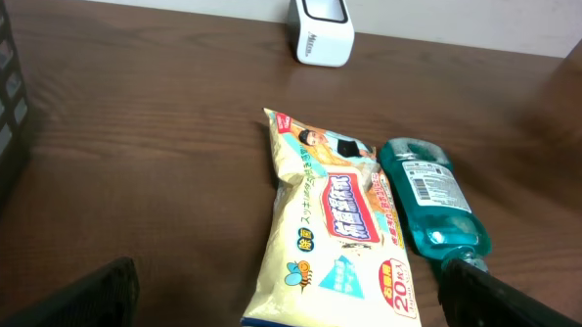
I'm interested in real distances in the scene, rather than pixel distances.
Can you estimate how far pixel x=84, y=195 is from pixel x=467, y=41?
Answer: 0.809 m.
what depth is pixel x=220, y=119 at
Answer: 0.352 m.
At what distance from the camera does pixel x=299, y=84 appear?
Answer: 0.444 m.
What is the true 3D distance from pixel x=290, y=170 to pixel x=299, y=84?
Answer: 0.212 m.
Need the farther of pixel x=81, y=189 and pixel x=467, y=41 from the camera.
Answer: Pixel x=467, y=41.
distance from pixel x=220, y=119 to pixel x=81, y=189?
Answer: 0.152 m.
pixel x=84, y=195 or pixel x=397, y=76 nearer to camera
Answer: Pixel x=84, y=195.
